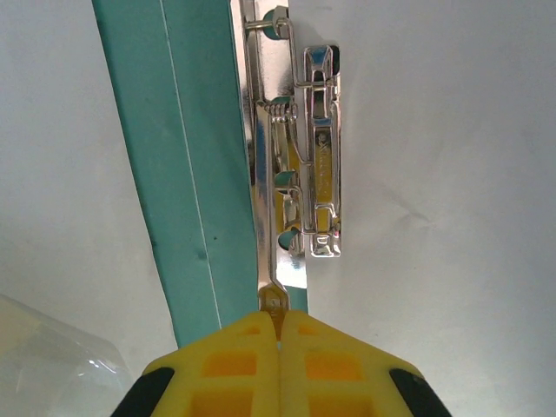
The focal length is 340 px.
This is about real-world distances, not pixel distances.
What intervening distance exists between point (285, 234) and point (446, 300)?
2.63 inches

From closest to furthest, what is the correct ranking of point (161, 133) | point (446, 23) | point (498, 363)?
point (446, 23) < point (161, 133) < point (498, 363)

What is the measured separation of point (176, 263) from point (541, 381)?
6.08 inches

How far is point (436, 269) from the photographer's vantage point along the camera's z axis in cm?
12.3

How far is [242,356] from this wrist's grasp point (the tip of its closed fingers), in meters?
0.03

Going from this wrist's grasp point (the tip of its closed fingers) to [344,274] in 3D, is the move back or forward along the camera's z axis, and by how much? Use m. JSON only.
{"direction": "forward", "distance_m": 0.034}

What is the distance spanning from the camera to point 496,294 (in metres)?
0.12

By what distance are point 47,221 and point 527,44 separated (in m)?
0.17

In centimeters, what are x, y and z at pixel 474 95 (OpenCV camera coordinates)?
(5.9, -3.3, 10.0)

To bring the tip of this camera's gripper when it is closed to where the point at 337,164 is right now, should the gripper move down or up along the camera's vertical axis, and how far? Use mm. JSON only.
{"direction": "up", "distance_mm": 48}

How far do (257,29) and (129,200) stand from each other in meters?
0.07

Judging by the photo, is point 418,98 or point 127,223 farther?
point 127,223

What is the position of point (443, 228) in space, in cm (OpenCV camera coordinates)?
(5.8, 0.7, 11.7)

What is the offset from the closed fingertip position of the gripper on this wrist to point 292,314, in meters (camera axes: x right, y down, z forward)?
(0.003, -0.005, -0.003)

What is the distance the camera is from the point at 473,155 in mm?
107

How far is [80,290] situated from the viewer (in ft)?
0.47

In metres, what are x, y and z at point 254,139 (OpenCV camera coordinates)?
(-0.007, -0.022, 0.107)

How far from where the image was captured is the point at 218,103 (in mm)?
109

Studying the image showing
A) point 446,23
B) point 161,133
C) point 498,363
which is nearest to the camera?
point 446,23

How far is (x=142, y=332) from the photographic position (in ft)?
0.49

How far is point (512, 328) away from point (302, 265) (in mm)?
85

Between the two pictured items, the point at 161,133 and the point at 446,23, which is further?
the point at 161,133

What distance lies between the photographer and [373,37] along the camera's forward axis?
0.10 m

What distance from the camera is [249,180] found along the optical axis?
0.11 metres

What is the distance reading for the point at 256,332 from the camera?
0.258 ft

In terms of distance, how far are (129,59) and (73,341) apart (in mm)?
129

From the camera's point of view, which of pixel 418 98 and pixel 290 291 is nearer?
pixel 418 98
